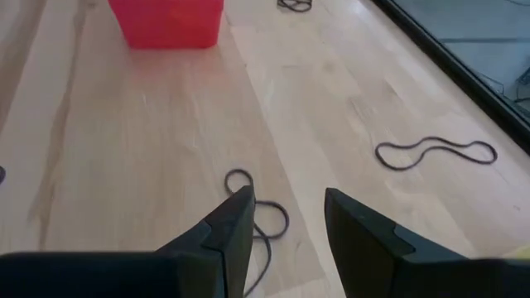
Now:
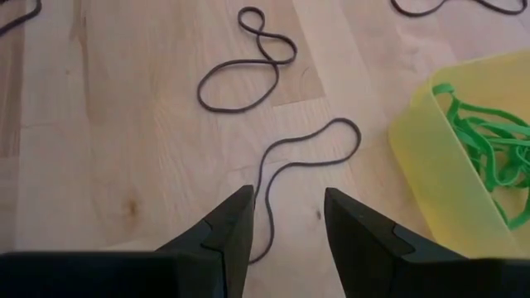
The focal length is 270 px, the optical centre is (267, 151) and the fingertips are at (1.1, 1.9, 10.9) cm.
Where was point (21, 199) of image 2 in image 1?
out of view
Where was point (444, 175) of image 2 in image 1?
out of view
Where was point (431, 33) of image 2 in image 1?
[420, 189]
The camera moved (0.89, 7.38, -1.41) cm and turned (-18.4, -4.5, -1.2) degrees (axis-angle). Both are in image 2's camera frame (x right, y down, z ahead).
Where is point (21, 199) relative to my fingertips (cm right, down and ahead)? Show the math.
Same point in image 1: out of view, so can't triangulate
Depth by eye ≈ 18.0 cm
Right of the camera ≈ -16.7 cm
Down from the camera ≈ 3.3 cm
From the fingertips = (right, down, depth) − fingertips = (-16.7, 3.3, 18.0) − (1.1, 1.9, 10.9) = (-17.8, 1.4, 7.1) cm
Is that point where the fingertips would close? no
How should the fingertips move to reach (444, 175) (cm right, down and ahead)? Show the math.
Same point in image 1: out of view, so can't triangulate
Depth by eye ≈ 16.7 cm
Right of the camera ≈ 11.1 cm
Down from the camera ≈ 1.6 cm
From the fingertips = (right, down, depth) − fingertips = (11.1, 1.6, 16.7) − (1.1, 1.9, 10.9) = (10.0, -0.3, 5.8) cm
Is that point where the fingertips would close? no
